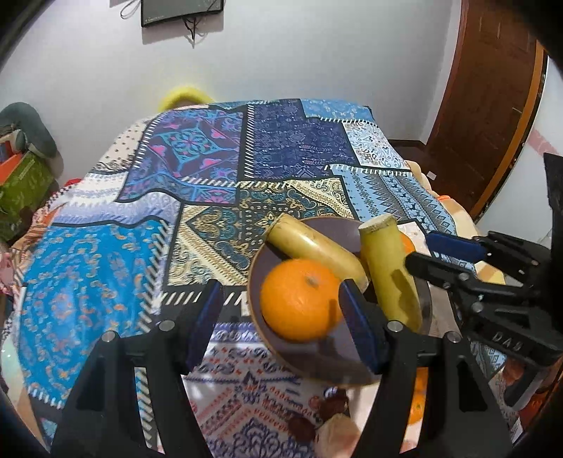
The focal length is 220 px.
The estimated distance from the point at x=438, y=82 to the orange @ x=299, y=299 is 2.277 meters.
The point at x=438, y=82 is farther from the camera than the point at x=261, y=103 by 0.792 meters.
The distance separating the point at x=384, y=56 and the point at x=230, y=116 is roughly 1.387 meters.
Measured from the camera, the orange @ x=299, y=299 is 0.144 meters away.
